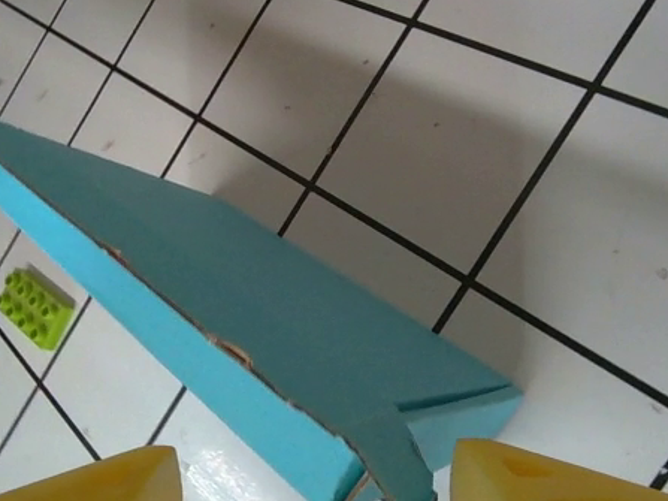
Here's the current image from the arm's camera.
| foreground pick, the surface at 449,373 vs the box at 241,295 | box at 241,295 |
| the surface at 359,151 z-depth (millimeters) | 307 |
| camera-to-surface at 102,274 distance (millimeters) | 187 |
| camera-to-surface at 129,18 distance (millimeters) | 419 |
| the surface at 289,186 depth (from camera) (millimeters) | 322 |
